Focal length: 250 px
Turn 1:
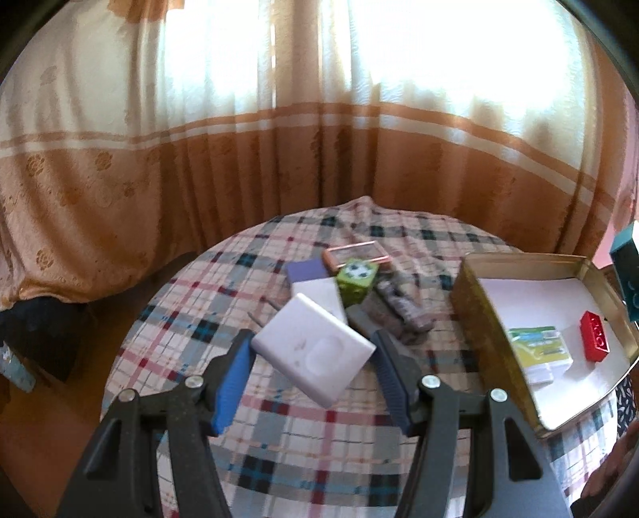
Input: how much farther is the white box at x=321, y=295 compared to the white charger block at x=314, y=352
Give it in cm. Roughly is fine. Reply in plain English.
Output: 11 centimetres more distance.
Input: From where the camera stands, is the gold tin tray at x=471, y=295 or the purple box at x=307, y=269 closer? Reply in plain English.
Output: Looks like the gold tin tray.
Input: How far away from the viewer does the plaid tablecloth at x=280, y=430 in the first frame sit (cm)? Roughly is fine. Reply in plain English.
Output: The plaid tablecloth at x=280, y=430 in the first frame sits about 14 centimetres away.
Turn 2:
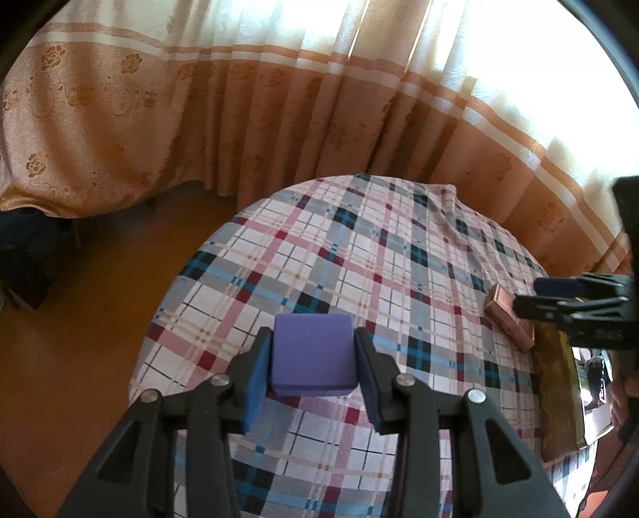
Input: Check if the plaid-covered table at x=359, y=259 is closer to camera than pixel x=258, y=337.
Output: no
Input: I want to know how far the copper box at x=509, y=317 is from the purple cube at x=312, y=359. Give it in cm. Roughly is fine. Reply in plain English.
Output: Approximately 20 centimetres.
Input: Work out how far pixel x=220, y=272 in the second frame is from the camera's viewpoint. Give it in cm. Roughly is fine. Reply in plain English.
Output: I'd say 15 centimetres.
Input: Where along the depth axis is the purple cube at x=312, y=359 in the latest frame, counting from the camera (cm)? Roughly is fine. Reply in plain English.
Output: Maybe 10 centimetres.
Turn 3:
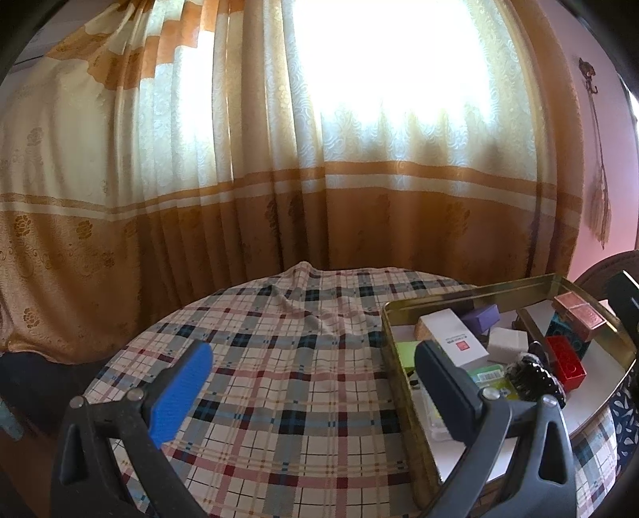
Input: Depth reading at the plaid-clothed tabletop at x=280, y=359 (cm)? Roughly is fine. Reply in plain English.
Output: The camera is 25 centimetres from the plaid-clothed tabletop at x=280, y=359.
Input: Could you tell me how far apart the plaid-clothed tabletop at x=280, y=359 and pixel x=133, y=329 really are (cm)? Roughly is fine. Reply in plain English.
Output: Looks like 111 centimetres.
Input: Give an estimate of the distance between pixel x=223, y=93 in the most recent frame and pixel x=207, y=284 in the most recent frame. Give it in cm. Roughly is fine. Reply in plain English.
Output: Around 72 centimetres.
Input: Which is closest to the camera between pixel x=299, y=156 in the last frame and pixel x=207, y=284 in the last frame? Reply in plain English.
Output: Pixel x=299, y=156 in the last frame, I think.
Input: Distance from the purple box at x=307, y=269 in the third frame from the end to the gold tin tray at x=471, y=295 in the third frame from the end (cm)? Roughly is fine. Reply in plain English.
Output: Best guess: 17 centimetres.
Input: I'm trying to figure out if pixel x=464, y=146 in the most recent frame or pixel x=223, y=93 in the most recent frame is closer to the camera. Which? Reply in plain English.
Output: pixel x=464, y=146 in the most recent frame
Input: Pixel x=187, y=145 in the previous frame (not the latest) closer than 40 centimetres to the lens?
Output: no
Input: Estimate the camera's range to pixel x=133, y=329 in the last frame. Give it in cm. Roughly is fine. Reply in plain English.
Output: 94 centimetres, roughly.
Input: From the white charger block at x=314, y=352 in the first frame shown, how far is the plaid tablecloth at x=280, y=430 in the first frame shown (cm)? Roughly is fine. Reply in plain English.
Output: Close to 9 centimetres.
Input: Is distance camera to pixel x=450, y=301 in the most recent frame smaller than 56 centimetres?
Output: yes
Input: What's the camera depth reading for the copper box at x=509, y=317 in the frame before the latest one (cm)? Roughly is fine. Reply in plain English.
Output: Approximately 17 centimetres.
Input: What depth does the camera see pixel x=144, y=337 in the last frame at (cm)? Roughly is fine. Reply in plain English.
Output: Maybe 27 centimetres.
